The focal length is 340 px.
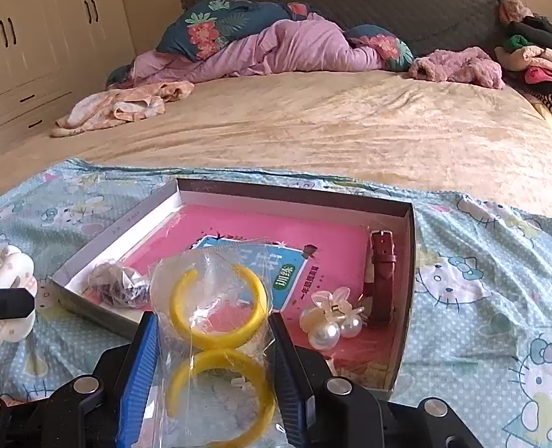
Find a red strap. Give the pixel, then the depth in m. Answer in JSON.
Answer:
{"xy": [381, 274], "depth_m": 0.219}

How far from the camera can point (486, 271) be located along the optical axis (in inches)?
11.22

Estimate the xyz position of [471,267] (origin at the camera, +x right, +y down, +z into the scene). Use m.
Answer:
(0.201, 0.040, 0.296)

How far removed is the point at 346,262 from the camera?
1.036 ft

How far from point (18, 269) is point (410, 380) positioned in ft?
0.877

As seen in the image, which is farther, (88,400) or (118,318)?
(118,318)

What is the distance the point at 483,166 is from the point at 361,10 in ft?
5.125

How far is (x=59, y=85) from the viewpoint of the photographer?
194.9 cm

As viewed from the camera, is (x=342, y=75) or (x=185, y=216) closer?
(x=185, y=216)

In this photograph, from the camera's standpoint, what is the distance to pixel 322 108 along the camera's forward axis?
79.8 centimetres

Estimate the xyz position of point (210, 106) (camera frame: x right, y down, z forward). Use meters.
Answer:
(-0.186, -0.353, 0.942)

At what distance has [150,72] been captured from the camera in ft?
4.326

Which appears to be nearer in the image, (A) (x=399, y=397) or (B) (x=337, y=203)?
(A) (x=399, y=397)

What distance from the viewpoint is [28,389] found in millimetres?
195

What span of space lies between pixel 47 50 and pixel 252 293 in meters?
2.630

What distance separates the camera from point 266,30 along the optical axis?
1340 millimetres

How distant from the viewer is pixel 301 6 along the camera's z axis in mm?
1561

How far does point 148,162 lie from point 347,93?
2.077 ft

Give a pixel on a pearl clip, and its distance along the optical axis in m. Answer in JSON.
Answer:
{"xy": [332, 317], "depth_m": 0.228}
